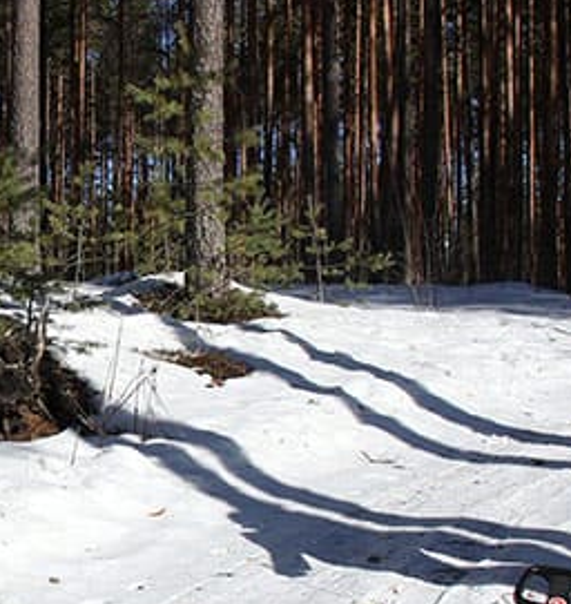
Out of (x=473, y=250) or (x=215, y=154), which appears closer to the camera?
(x=215, y=154)

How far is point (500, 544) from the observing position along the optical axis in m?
5.08

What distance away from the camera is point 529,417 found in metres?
8.18

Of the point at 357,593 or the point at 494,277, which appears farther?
the point at 494,277

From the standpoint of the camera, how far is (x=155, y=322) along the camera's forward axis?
9591 millimetres

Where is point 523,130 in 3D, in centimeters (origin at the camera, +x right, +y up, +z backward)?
(629, 452, -2831)

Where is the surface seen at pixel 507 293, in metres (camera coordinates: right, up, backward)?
(3.25, 0.13, -15.54)

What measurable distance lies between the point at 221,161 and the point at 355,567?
19.9 feet

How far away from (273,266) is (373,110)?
18.6 m

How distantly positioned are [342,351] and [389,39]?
17966mm

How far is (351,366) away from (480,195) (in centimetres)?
2133

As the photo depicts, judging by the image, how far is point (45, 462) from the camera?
626 cm

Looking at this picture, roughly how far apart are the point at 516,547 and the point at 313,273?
1506cm

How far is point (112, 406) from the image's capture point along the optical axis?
7424 mm

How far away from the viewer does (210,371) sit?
28.3 feet

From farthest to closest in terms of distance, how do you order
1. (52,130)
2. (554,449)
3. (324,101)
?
(52,130) → (324,101) → (554,449)

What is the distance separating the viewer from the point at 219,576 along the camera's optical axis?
4797mm

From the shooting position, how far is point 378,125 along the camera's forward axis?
94.2 ft

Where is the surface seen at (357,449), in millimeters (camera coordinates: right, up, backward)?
(492, -994, -7180)

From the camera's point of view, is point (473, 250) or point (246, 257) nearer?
point (246, 257)

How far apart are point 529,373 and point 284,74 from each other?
22594 millimetres

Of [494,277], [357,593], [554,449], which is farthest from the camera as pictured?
[494,277]

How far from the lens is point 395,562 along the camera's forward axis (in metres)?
4.87
